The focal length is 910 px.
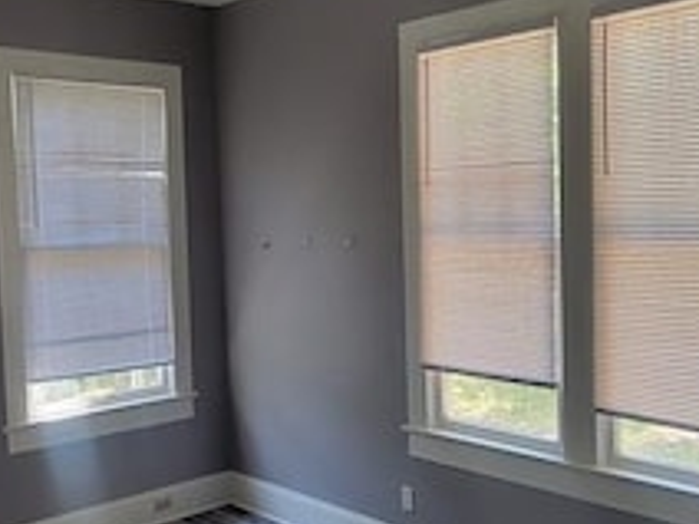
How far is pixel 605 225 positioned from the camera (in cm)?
306

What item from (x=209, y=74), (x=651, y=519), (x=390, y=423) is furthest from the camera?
(x=209, y=74)

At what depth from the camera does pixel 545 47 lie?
3210 millimetres

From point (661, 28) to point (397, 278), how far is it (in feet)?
4.74

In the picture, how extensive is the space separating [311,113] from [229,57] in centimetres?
70

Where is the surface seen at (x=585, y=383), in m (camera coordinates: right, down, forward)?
(0.81, 0.42, 3.16)

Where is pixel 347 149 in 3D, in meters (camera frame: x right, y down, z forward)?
(-0.01, -0.49, 3.97)

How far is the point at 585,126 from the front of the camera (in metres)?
3.09

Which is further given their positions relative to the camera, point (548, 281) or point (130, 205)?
point (130, 205)

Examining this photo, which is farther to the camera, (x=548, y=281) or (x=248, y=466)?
(x=248, y=466)

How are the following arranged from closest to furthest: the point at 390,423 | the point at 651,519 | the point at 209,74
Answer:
the point at 651,519 < the point at 390,423 < the point at 209,74

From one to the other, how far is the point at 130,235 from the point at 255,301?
695mm

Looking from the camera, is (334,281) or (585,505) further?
(334,281)

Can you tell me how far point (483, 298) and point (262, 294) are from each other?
1384mm

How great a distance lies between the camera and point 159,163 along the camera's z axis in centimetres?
445

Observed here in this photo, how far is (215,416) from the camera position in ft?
15.6

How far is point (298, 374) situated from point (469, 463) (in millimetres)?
1066

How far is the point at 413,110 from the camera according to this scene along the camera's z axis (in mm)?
3667

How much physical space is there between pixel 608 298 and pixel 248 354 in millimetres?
2098

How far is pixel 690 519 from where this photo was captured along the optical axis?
2898 mm

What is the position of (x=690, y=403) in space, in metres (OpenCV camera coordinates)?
(1.07, 0.45, 2.88)

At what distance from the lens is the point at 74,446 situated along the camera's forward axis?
422 centimetres

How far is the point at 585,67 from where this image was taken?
10.1ft
